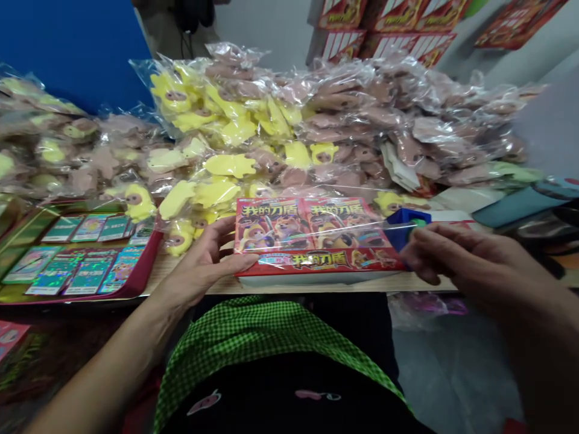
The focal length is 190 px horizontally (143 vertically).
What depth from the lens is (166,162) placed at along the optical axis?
36.9cm

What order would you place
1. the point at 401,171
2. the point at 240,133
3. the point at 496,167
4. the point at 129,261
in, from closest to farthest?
1. the point at 129,261
2. the point at 240,133
3. the point at 401,171
4. the point at 496,167

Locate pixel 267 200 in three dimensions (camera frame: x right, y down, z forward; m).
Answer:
(-0.037, -0.036, 0.297)

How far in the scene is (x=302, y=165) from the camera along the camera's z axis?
1.567 ft

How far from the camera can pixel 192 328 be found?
1.235 feet

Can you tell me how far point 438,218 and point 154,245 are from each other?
2.203 feet

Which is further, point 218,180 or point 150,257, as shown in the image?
point 218,180

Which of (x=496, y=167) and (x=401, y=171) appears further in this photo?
(x=496, y=167)

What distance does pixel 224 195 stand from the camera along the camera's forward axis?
37.9cm

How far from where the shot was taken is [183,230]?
0.368 meters

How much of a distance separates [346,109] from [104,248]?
0.663 m

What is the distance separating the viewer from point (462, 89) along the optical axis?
573 millimetres

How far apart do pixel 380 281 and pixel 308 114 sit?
0.527 m

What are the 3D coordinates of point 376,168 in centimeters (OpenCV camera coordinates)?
(22.7, -17.7, 56.4)

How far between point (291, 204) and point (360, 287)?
25.2 cm

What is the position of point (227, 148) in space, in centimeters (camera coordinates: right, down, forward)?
(-13.3, -19.3, 38.5)

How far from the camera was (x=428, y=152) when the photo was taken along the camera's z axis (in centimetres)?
52.4

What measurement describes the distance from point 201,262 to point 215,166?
0.866ft

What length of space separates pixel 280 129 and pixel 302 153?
0.306ft

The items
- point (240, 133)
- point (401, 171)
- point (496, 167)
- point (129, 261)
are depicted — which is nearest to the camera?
point (129, 261)

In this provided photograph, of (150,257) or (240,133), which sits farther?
(240,133)

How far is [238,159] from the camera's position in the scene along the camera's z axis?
1.253 ft

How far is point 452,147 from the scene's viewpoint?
499mm
